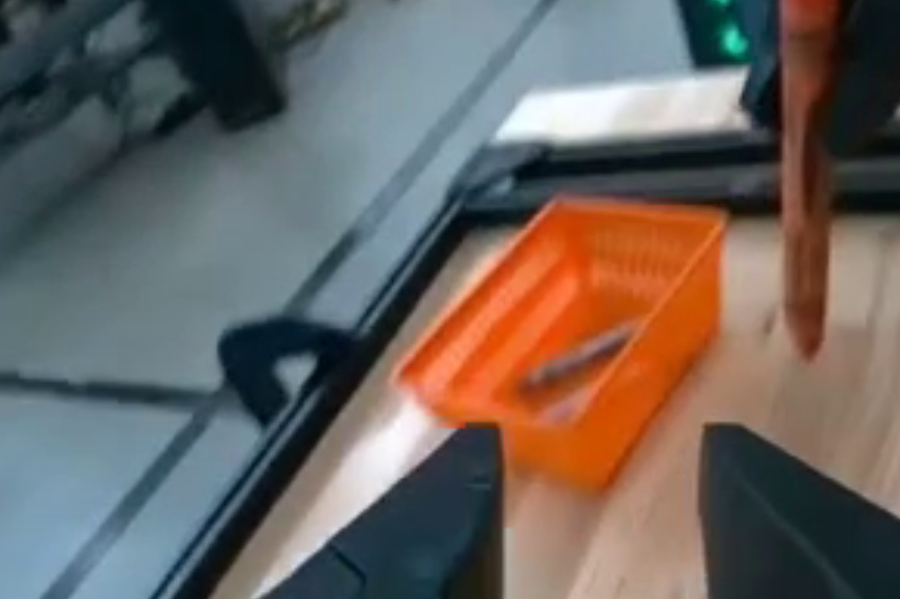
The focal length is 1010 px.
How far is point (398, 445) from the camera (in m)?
0.535
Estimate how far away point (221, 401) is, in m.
2.302
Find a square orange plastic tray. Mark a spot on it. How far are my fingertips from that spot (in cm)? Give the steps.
Where the fingertips would meet: at (614, 475), depth ≈ 11.0 cm
Square orange plastic tray: at (566, 339), depth ≈ 56.1 cm
Ahead = object depth − fingertip depth = 56.1 − 11.0 = 45.1 cm
Right of the fingertips ≈ 1.5 cm
Down from the fingertips ≈ 0.3 cm
Total distance = √(ahead² + right² + down²) = √(45.1² + 1.5² + 0.3²) = 45.1 cm
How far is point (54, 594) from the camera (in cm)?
196.8
